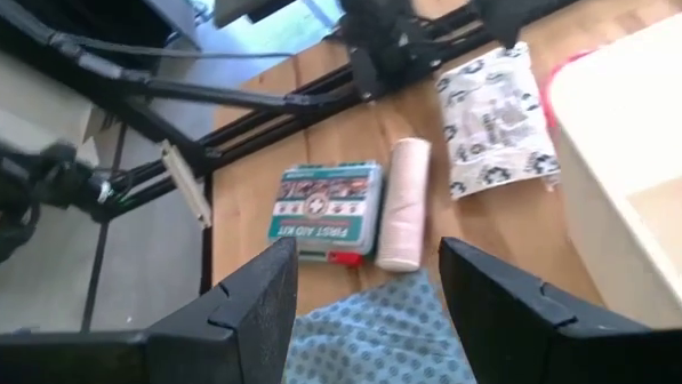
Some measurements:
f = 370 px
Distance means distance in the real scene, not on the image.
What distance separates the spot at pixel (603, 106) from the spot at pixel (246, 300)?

My estimate is 285mm.

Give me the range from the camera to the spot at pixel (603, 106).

It's 256mm away.

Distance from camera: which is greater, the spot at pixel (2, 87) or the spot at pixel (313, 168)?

The spot at pixel (2, 87) lies farther out.

